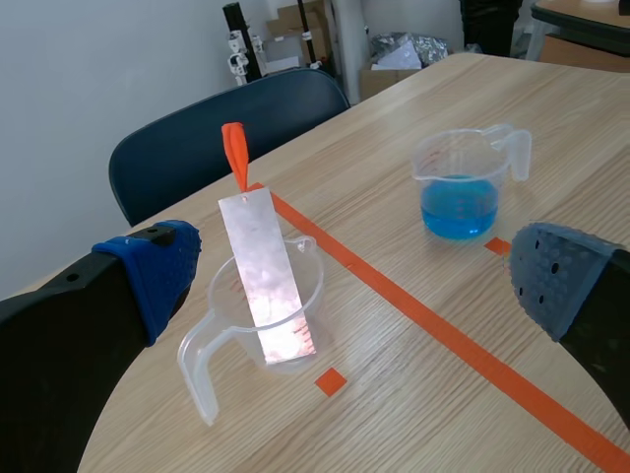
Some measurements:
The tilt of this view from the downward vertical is 50 deg.
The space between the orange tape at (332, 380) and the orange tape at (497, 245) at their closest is 198 millimetres.
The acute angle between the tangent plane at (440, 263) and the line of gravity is 90 deg.
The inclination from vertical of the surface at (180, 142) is 36 deg.
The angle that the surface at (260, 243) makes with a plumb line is 35 deg.
